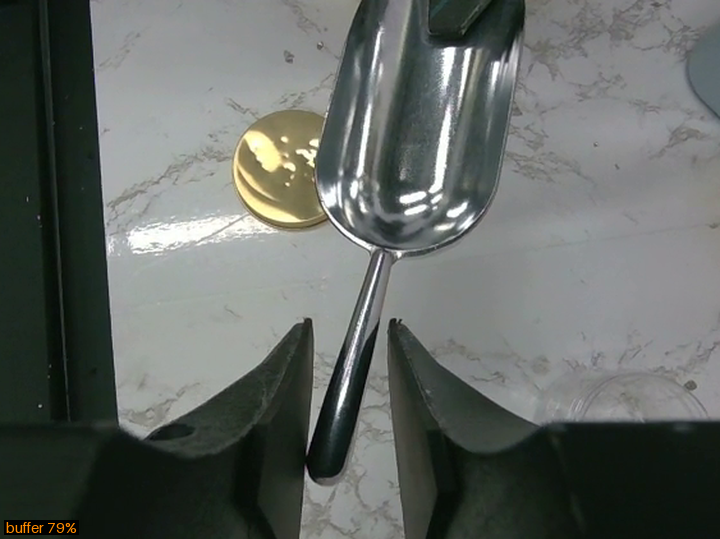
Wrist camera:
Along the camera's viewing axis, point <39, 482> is 3.3 centimetres out.
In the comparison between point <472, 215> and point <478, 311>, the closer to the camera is point <472, 215>.
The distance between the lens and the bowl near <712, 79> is 36.4 centimetres.
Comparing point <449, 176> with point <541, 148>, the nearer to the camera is point <449, 176>.
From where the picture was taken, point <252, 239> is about 34.3 centimetres away.
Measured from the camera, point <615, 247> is 36.1 centimetres away.
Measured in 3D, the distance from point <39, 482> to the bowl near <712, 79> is 46.1 centimetres.
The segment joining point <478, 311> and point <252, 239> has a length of 16.3 centimetres.
